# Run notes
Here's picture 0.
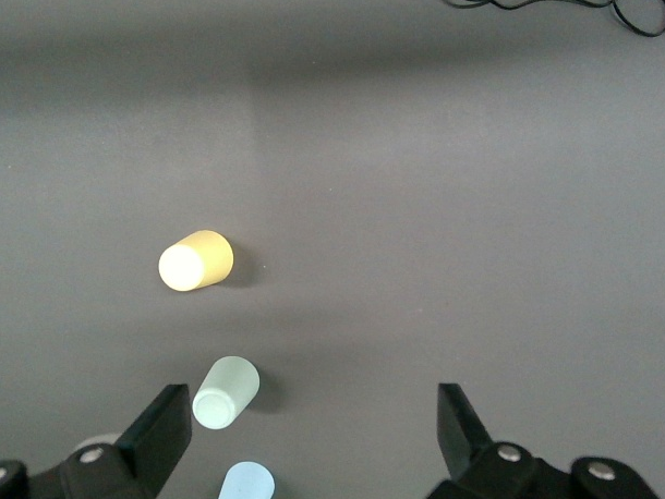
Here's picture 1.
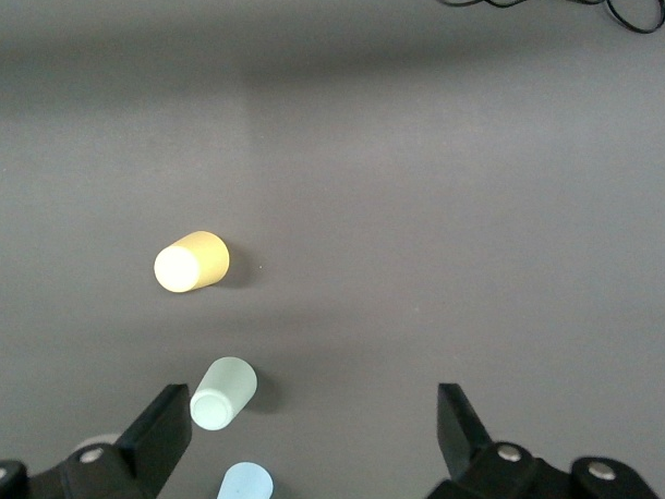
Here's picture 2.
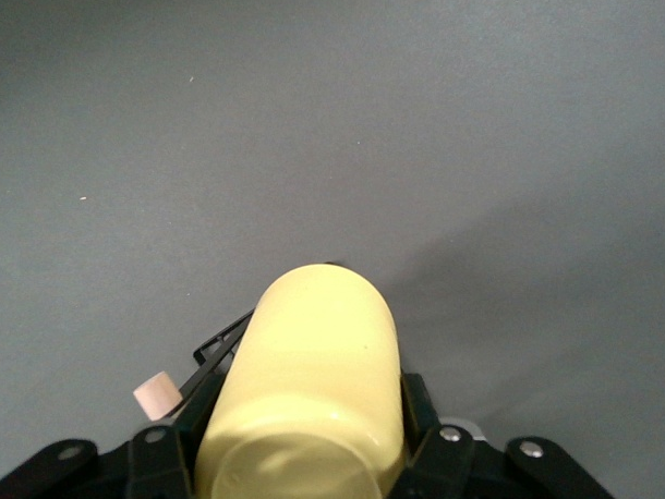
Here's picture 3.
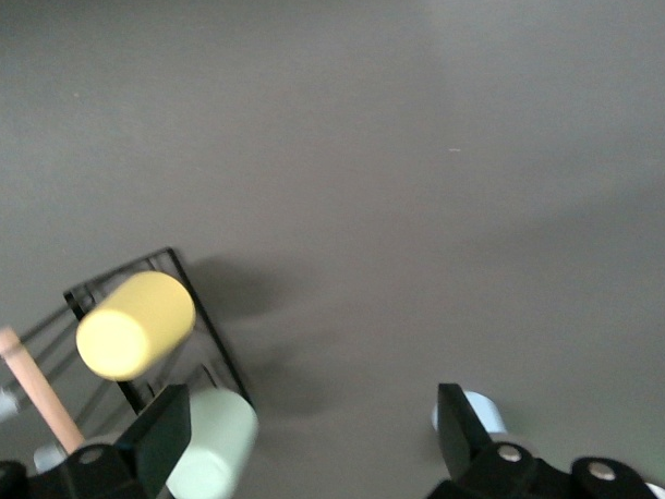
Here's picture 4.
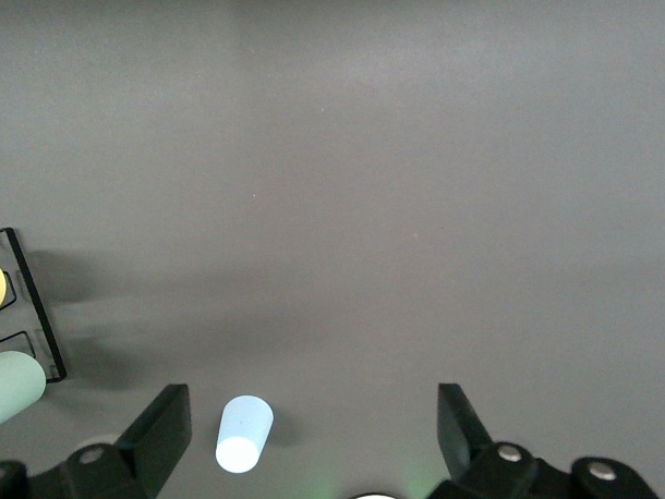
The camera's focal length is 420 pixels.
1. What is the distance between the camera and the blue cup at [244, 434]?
about 561 mm
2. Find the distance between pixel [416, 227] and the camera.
about 570 mm
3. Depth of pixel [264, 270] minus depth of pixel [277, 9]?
about 85 mm
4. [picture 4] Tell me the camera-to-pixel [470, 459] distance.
about 113 mm
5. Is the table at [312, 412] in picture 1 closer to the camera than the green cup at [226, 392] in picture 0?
no
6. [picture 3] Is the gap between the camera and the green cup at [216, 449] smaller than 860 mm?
yes
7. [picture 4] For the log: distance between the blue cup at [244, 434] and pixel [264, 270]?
about 220 mm
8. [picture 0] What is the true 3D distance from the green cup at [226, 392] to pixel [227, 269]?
about 161 mm
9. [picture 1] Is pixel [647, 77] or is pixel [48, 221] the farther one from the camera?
pixel [48, 221]
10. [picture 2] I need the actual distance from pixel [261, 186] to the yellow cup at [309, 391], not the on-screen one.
about 245 mm
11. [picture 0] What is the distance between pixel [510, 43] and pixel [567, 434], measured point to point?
about 533 mm
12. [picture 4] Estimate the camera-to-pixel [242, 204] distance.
about 555 mm
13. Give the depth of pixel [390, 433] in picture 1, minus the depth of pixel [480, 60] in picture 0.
82 mm
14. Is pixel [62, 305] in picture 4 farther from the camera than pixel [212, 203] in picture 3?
yes
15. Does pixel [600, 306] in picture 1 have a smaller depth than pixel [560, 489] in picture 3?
no
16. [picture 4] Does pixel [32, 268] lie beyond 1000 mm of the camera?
no
